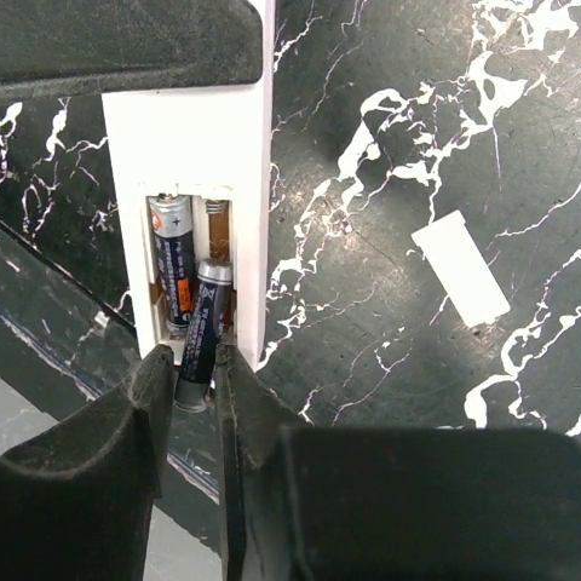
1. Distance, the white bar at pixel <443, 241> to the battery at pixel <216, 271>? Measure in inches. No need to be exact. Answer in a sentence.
The estimated distance from the battery at pixel <216, 271> to the white bar at pixel <443, 241> is 7 inches.
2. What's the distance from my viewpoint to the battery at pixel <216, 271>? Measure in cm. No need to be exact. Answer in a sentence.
In camera coordinates, the battery at pixel <216, 271> has a depth of 13 centimetres.
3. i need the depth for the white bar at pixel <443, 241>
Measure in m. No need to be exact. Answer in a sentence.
Looking through the camera, the white bar at pixel <443, 241> is about 0.28 metres away.
